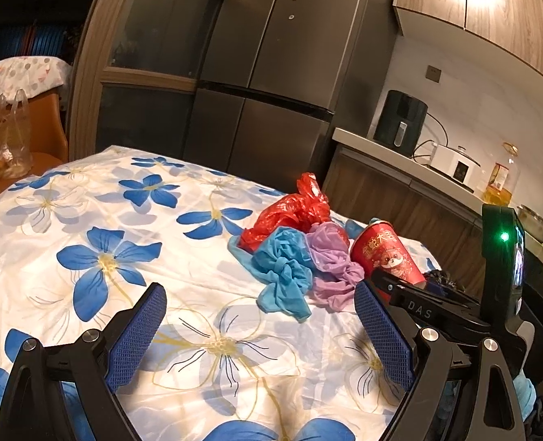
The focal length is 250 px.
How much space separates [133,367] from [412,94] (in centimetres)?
155.0

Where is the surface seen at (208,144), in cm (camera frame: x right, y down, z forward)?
(-29.0, -35.7, 109.7)

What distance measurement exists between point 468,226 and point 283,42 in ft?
3.17

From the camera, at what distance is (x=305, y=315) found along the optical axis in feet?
0.67

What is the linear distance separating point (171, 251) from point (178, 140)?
1.19 metres

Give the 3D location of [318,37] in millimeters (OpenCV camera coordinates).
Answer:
(175, -648, 698)

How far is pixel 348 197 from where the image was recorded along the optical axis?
3.067 feet

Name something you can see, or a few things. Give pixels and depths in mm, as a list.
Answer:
- table [59, 211]: 199 mm

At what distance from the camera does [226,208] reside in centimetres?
34.1

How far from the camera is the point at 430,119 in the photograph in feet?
3.55

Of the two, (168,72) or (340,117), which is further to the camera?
(168,72)

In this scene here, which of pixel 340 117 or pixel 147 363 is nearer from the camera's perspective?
pixel 147 363

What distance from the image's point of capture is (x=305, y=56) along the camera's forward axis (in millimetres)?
747

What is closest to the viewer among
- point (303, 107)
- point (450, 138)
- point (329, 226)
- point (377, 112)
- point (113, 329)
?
point (113, 329)

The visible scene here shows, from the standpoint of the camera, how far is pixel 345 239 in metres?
0.28

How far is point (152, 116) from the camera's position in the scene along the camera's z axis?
1038mm

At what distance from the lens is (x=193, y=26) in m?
0.93

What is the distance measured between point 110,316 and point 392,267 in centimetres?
25.3
